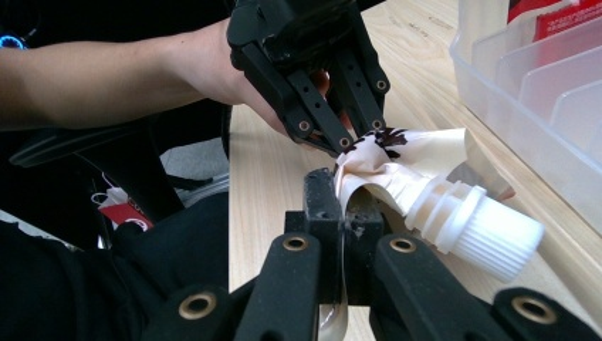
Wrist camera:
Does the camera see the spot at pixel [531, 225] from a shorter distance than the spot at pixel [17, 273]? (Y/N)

Y

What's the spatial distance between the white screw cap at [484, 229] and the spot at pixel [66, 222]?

1.272 m

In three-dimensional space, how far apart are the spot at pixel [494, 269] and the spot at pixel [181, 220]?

0.328 m

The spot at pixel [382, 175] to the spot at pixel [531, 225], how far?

0.042 m

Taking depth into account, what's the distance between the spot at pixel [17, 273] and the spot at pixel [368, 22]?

0.488 m

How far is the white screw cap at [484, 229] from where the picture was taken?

0.084 m

